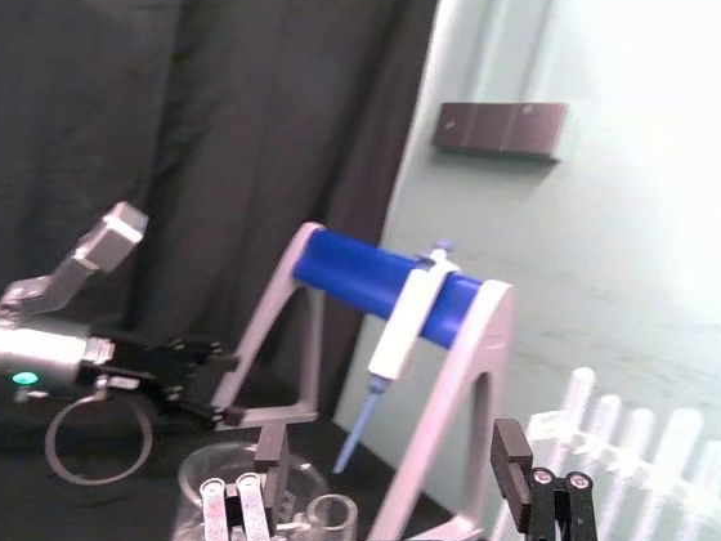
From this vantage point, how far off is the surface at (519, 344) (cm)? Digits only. 85
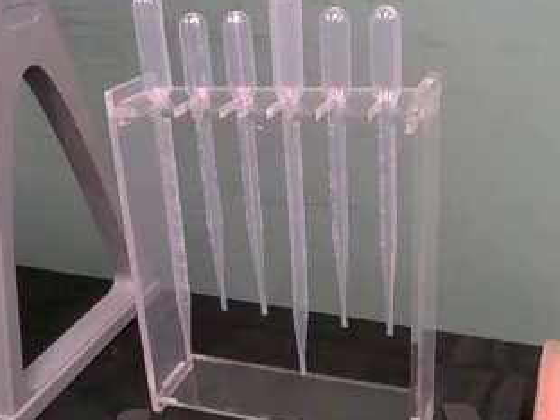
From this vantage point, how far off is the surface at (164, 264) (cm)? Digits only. 38
